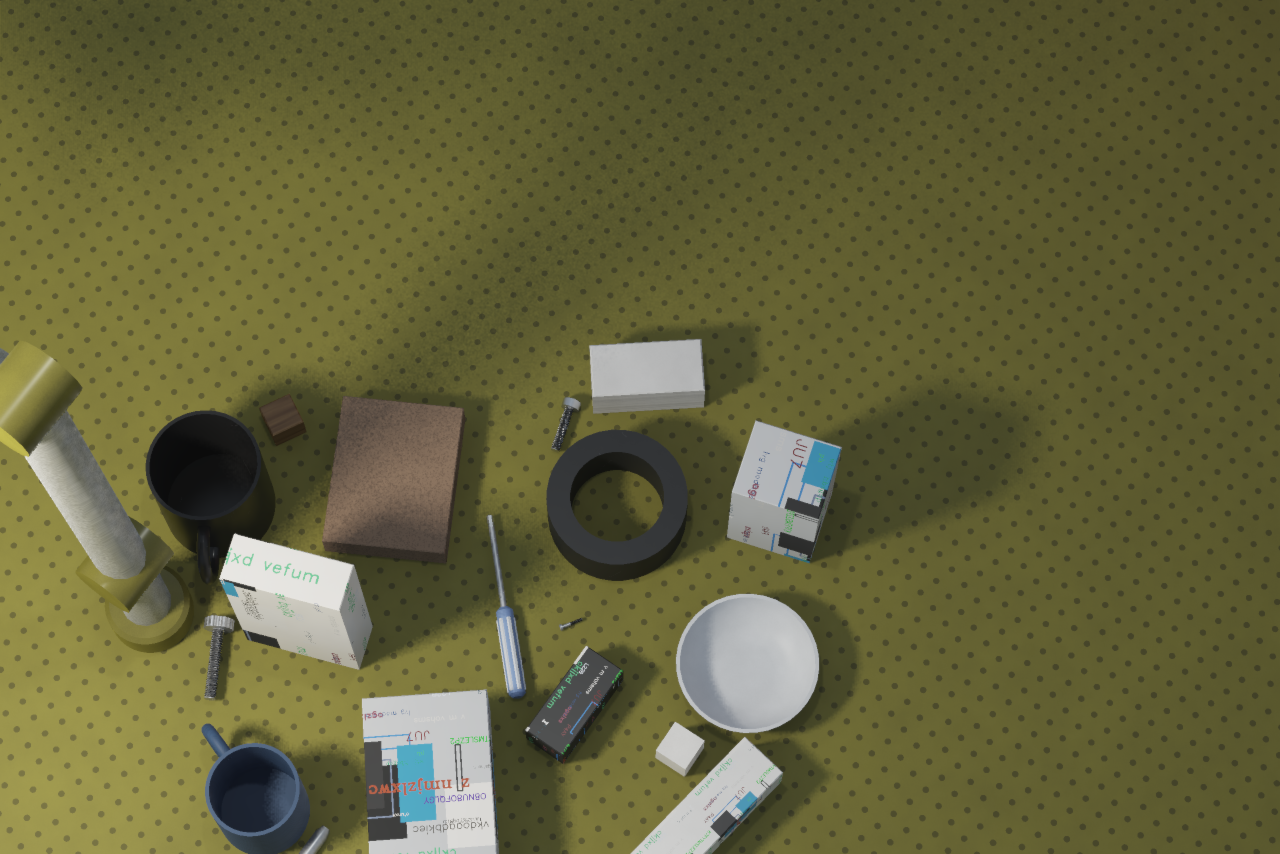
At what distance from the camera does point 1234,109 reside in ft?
8.62

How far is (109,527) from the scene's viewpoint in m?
2.21

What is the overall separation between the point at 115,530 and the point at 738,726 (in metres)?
0.53

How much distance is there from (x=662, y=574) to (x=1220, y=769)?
474 millimetres

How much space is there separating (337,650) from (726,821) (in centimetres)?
33.6

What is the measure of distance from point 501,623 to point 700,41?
1.806 feet

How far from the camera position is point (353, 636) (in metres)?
2.39

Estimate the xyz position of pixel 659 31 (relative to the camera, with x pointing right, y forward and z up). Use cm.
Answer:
(1.7, 264.7, 34.3)

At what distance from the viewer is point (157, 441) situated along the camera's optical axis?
2.42 meters

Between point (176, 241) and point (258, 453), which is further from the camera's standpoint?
point (176, 241)

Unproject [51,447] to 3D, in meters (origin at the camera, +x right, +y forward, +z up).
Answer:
(-0.393, 2.036, -0.014)

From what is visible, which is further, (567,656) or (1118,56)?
(1118,56)

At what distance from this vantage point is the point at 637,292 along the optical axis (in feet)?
8.43

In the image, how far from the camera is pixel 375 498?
247.8 cm

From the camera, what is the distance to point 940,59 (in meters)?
2.64

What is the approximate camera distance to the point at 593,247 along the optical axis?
8.471 feet
